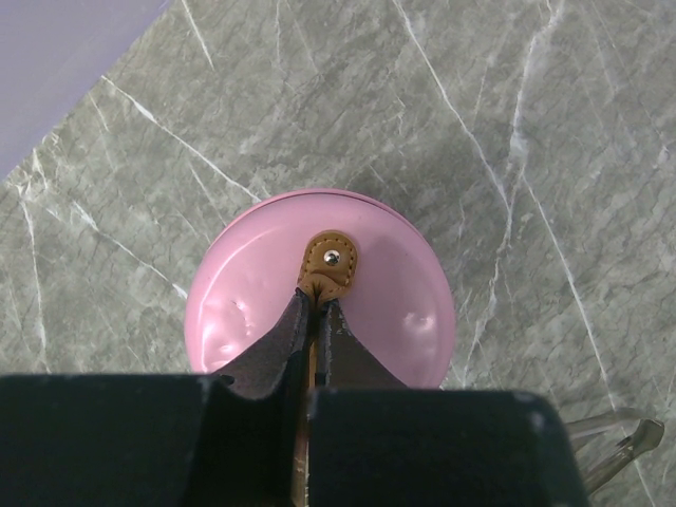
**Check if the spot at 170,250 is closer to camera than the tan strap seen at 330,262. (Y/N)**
N

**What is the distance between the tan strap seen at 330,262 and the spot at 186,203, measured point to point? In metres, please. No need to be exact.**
0.23 metres

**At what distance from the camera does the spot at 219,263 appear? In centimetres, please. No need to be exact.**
15 centimetres

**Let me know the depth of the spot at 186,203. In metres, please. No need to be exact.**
0.33 metres

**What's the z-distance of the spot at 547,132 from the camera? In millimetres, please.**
307 millimetres

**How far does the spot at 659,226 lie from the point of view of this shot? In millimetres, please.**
303 millimetres

